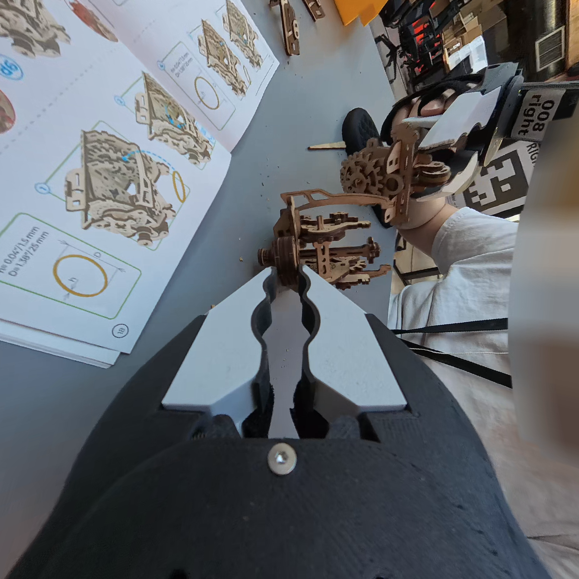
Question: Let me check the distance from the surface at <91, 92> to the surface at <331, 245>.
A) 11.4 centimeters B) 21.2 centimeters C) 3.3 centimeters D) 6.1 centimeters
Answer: B

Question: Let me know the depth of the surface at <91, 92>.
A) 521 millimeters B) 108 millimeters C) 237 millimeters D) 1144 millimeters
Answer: B

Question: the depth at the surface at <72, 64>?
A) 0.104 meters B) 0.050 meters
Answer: A

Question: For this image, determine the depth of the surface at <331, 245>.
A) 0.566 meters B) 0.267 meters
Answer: B

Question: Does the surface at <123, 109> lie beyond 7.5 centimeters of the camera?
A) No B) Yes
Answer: B

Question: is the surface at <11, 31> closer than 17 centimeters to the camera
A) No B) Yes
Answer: B

